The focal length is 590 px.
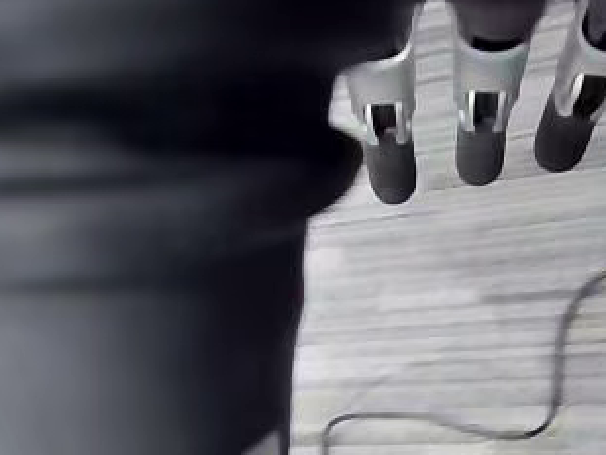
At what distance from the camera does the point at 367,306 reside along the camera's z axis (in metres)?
0.645

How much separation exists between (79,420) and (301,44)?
0.120 ft

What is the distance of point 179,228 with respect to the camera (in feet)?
0.163

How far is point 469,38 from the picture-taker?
13.3 cm

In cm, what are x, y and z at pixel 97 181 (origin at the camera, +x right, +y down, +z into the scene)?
(-1.4, -0.3, 4.7)

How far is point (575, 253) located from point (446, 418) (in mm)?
212

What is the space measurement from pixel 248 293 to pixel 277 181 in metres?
0.011

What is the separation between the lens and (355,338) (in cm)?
64.4

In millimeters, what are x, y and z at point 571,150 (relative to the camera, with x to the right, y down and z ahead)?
(83, -25, 180)

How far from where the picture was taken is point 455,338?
0.593 meters

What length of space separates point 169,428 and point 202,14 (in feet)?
0.114

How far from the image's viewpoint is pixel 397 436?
0.603 m

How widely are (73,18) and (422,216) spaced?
1.993 feet

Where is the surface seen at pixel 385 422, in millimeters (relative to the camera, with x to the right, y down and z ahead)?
(85, 206, 612)

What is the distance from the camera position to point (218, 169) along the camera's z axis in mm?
50

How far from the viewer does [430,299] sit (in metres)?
0.614

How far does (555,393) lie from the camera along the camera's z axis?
534 millimetres
